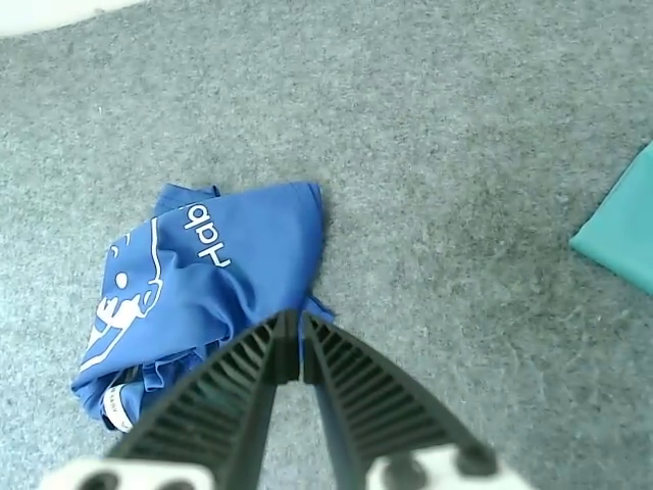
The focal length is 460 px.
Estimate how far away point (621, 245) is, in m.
0.29
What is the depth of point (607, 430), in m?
0.27
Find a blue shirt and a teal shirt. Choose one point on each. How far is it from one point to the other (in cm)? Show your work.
Blue shirt: at (215, 270), depth ≈ 31.7 cm
Teal shirt: at (624, 246), depth ≈ 29.3 cm
Difference across the image ≈ 26.6 cm
Depth difference = 31.7 − 29.3 = 2.4 cm
Distance = √(difference across the image² + depth difference²) = √(26.6² + 2.4²) = 26.7 cm
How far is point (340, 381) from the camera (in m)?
0.10
